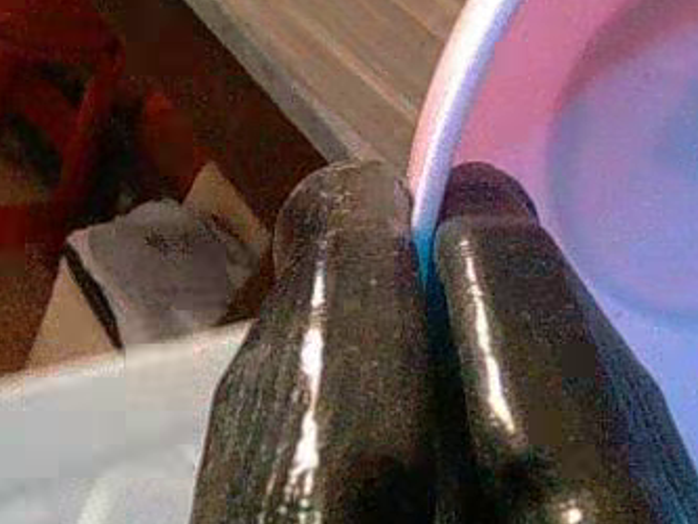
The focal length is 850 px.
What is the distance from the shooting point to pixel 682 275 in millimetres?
143

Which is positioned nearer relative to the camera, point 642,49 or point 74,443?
point 642,49

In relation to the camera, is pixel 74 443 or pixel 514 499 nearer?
pixel 514 499

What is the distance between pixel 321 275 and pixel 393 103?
15.58 inches

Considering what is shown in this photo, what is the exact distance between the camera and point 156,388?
21.4 centimetres

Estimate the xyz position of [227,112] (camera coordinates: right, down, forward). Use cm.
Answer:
(-6.9, -8.5, 46.5)

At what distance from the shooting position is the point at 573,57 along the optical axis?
0.12 metres

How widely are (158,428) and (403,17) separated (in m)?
0.46

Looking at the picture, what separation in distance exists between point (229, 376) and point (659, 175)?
92 millimetres

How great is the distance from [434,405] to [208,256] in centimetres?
98.5

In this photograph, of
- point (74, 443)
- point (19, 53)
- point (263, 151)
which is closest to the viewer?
point (74, 443)

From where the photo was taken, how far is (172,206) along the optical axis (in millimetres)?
1073

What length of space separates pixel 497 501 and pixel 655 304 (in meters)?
0.09

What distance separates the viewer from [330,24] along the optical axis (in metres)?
0.51

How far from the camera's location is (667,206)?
13.8 centimetres

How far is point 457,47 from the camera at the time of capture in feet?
0.26

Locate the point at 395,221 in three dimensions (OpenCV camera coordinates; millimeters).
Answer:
(4, -4, 79)

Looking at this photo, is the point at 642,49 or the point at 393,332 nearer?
the point at 393,332

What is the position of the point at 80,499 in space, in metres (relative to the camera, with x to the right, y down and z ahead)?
(-0.056, 0.049, 0.180)

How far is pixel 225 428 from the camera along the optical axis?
6.4 cm

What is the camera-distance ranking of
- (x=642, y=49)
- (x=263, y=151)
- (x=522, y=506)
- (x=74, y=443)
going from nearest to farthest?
(x=522, y=506), (x=642, y=49), (x=74, y=443), (x=263, y=151)

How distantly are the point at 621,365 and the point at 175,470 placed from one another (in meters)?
0.15

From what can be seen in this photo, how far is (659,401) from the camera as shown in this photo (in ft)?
0.23
